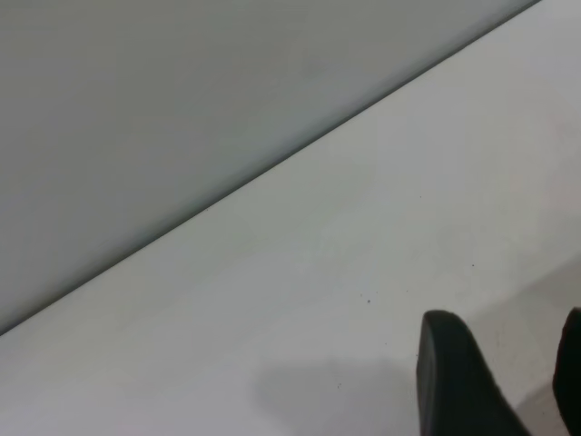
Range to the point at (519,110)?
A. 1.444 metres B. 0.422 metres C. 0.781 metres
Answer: B.
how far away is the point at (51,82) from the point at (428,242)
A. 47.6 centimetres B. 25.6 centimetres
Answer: B.
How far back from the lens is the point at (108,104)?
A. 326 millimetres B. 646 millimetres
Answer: A.
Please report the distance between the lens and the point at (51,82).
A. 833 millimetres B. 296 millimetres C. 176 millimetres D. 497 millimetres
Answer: B.
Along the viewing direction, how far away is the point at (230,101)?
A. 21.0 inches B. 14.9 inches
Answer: B.
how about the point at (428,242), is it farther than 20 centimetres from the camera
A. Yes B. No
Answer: A.
